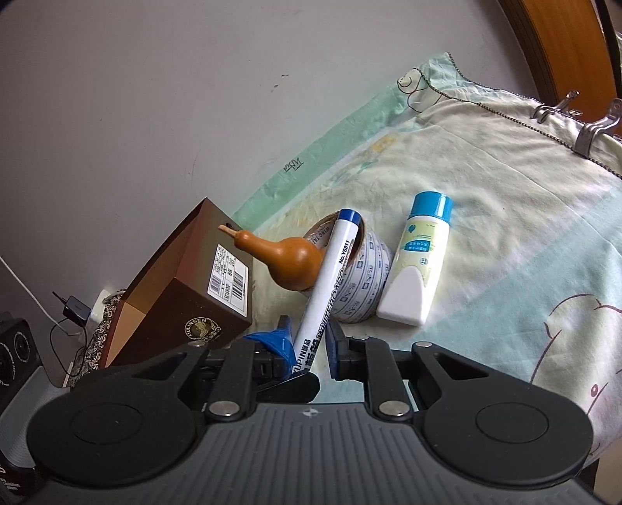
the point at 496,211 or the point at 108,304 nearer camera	point at 496,211
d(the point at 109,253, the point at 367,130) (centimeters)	56.0
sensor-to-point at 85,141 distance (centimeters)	37.2
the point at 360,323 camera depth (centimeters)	24.3
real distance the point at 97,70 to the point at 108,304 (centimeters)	47.3
